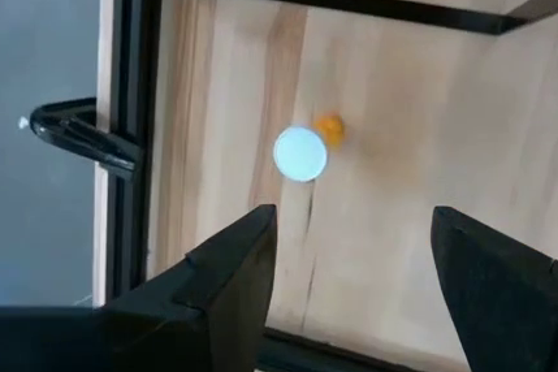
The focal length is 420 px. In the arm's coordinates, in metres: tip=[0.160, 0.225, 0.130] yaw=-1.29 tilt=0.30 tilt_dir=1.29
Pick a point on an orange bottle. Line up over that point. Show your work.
Orange bottle: at (302, 153)
Where the gripper would land: (404, 141)
Offset right in the image ≈ -0.043 m
Offset up in the image ≈ 0.002 m
Image right, in the arm's axes = (cos(yaw), sin(yaw)) = (cos(-1.29), sin(-1.29)) = (0.277, -0.961)
Image up, in the arm's axes = (-sin(yaw), cos(yaw)) = (0.961, 0.277)
Move = offset right × image right + offset up × image up = -0.043 × (0.277, -0.961) + 0.002 × (0.961, 0.277) = (-0.010, 0.042) m
Goal = tip + move = (0.160, 0.225) + (-0.010, 0.042) = (0.150, 0.267) m
Length of the move = √((-0.010)² + 0.042²) = 0.043 m
Lined up to begin with (within 0.02 m)? 0.043 ≥ 0.02, so no
